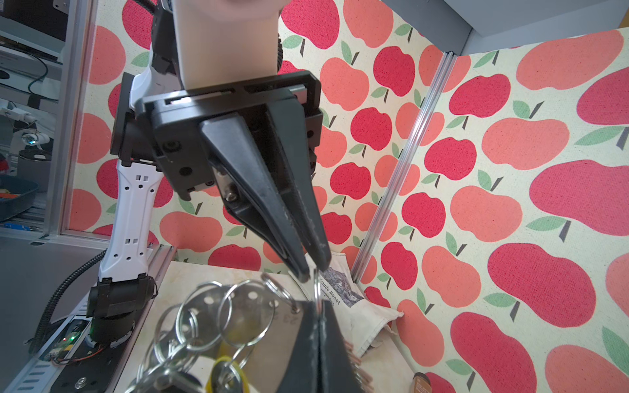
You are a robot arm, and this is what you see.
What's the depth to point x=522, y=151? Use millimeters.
588 mm

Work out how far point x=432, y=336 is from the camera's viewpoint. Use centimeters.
66.6 cm

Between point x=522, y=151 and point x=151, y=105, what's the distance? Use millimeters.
791 mm

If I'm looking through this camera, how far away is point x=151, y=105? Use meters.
0.108 m

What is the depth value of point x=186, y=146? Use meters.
0.110 m

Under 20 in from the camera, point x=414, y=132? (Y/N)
N

